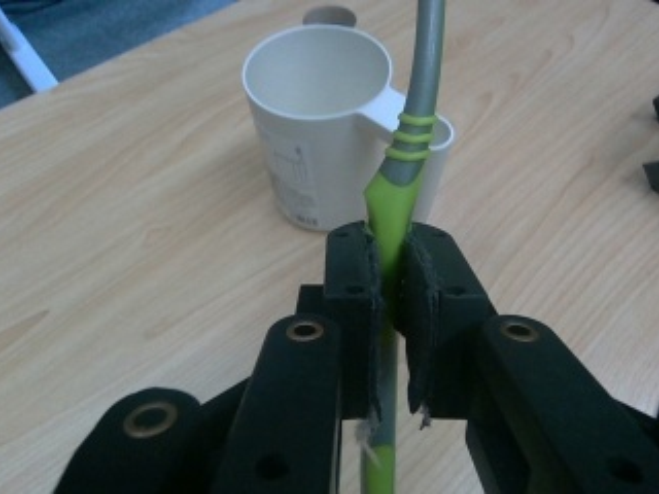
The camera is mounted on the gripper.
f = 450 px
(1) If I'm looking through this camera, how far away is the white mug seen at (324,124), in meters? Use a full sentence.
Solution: Relative to the camera, the white mug seen at (324,124) sits at a depth of 0.204 m.
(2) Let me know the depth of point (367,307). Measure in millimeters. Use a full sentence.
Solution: The camera is separated from point (367,307) by 78 mm.
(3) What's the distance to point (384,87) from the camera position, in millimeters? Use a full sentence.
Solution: Point (384,87) sits 218 mm from the camera.
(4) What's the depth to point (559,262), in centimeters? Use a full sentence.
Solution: Point (559,262) sits 27.2 cm from the camera.
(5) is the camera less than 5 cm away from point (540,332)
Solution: No.
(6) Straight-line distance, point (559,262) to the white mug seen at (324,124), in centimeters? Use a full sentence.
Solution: From point (559,262) to the white mug seen at (324,124) it is 17.3 cm.
